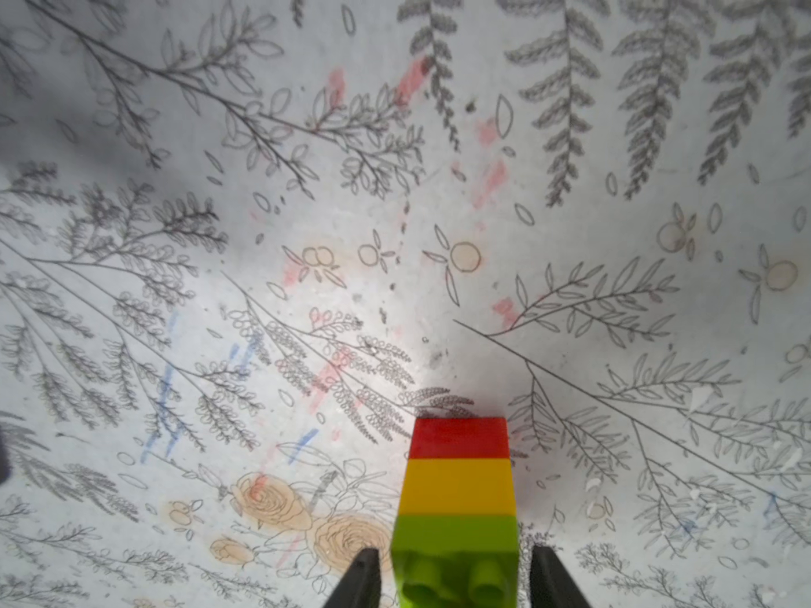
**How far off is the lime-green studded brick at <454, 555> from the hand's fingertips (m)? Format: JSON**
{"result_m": 0.005}

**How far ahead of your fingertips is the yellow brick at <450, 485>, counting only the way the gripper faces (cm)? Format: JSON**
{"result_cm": 1.9}

